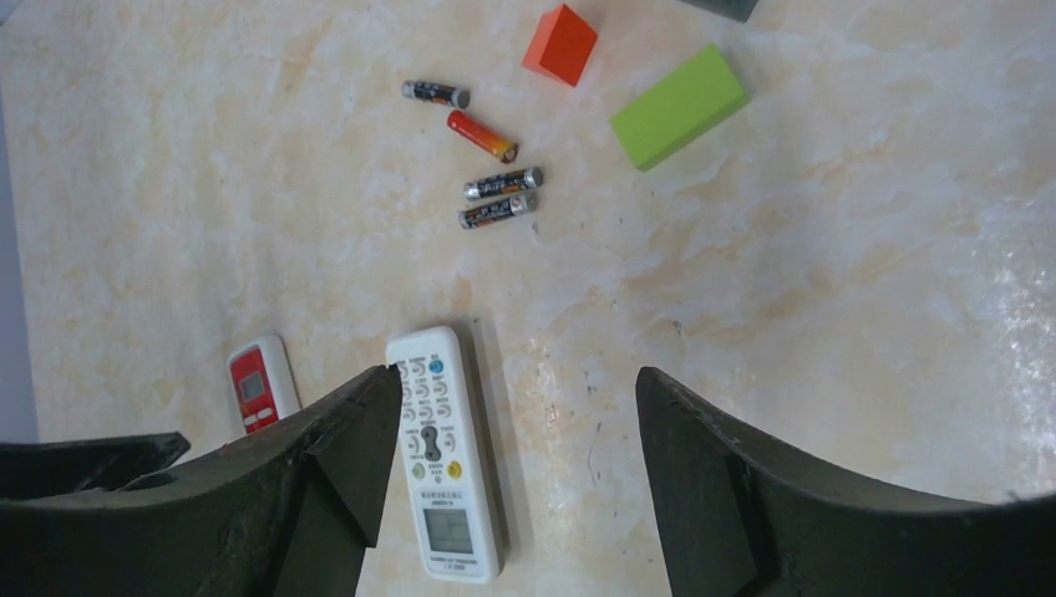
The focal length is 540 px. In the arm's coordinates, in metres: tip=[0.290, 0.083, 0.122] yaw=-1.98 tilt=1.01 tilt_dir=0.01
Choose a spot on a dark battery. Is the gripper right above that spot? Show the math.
Dark battery: pixel (518, 180)
Where the gripper would land: (648, 352)
Gap right in the image ~ -0.059 m
Gap up in the image ~ 0.081 m
Image right, in the arm's axes = (cos(yaw), sin(yaw)) = (cos(-1.98), sin(-1.98)) = (-0.398, -0.917)
Image up, in the arm's axes = (-sin(yaw), cos(yaw)) = (0.917, -0.398)
Move = gap right * image right + gap up * image up = -0.059 * (-0.398, -0.917) + 0.081 * (0.917, -0.398) = (0.098, 0.022) m
Goal = tip + move = (0.290, 0.083) + (0.098, 0.022) = (0.388, 0.105) m
Distance to move = sqrt(0.098**2 + 0.022**2) = 0.100 m
Lined up (within 0.02 m)? 0.100 >= 0.02, so no
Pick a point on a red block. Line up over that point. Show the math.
Red block: pixel (565, 37)
Where the gripper would land: (648, 352)
Gap right in the image ~ -0.025 m
Gap up in the image ~ 0.135 m
Image right, in the arm's axes = (cos(yaw), sin(yaw)) = (cos(-1.98), sin(-1.98)) = (-0.398, -0.917)
Image up, in the arm's axes = (-sin(yaw), cos(yaw)) = (0.917, -0.398)
Move = gap right * image right + gap up * image up = -0.025 * (-0.398, -0.917) + 0.135 * (0.917, -0.398) = (0.134, -0.031) m
Goal = tip + move = (0.290, 0.083) + (0.134, -0.031) = (0.424, 0.052) m
Distance to move = sqrt(0.134**2 + (-0.031)**2) = 0.138 m
Lined up before moving (within 0.02 m)? 0.138 >= 0.02, so no
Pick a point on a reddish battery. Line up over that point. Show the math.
Reddish battery: pixel (463, 124)
Where the gripper would land: (648, 352)
Gap right in the image ~ -0.091 m
Gap up in the image ~ 0.113 m
Image right, in the arm's axes = (cos(yaw), sin(yaw)) = (cos(-1.98), sin(-1.98)) = (-0.398, -0.917)
Image up, in the arm's axes = (-sin(yaw), cos(yaw)) = (0.917, -0.398)
Move = gap right * image right + gap up * image up = -0.091 * (-0.398, -0.917) + 0.113 * (0.917, -0.398) = (0.140, 0.038) m
Goal = tip + move = (0.290, 0.083) + (0.140, 0.038) = (0.430, 0.121) m
Distance to move = sqrt(0.140**2 + 0.038**2) = 0.145 m
Lined up before moving (within 0.02 m)? 0.145 >= 0.02, so no
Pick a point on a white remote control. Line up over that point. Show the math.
White remote control: pixel (437, 434)
Where the gripper would land: (648, 352)
Gap right in the image ~ -0.105 m
Gap up in the image ~ -0.045 m
Image right, in the arm's axes = (cos(yaw), sin(yaw)) = (cos(-1.98), sin(-1.98)) = (-0.398, -0.917)
Image up, in the arm's axes = (-sin(yaw), cos(yaw)) = (0.917, -0.398)
Move = gap right * image right + gap up * image up = -0.105 * (-0.398, -0.917) + (-0.045) * (0.917, -0.398) = (0.001, 0.114) m
Goal = tip + move = (0.290, 0.083) + (0.001, 0.114) = (0.291, 0.197) m
Distance to move = sqrt(0.001**2 + 0.114**2) = 0.114 m
Lined up before moving (within 0.02 m)? 0.114 >= 0.02, so no
